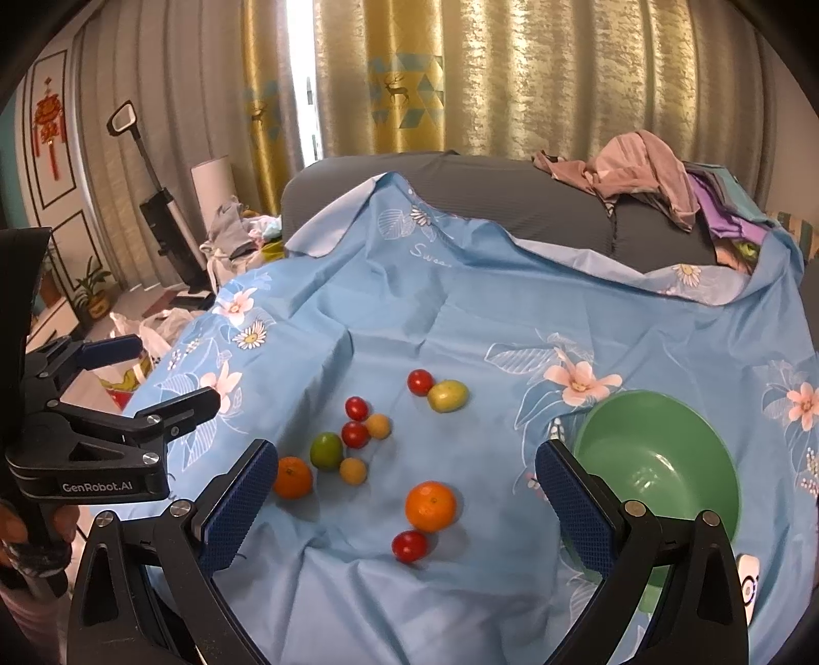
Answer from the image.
Prompt: Which wording, closer to or farther from, turns 'the red tomato at pixel column 408, row 545 is ___ the lens than the yellow-green fruit at pixel column 448, row 395' into an incorrect statement?
Response: farther from

Prompt: If the only one of the yellow-green fruit at pixel column 448, row 395 and the red tomato at pixel column 408, row 545 left unmoved is the one nearest the lens, is the yellow-green fruit at pixel column 448, row 395 left unmoved?
Response: no

Prompt: In pixel coordinates where y counts downward from the top row, which of the yellow-green fruit at pixel column 448, row 395 or the red tomato at pixel column 408, row 545 has the smaller y value?
Response: the yellow-green fruit

Prompt: With the camera held level facing north, which way from centre lies the green bowl at pixel column 661, row 420, west or east?
Response: east

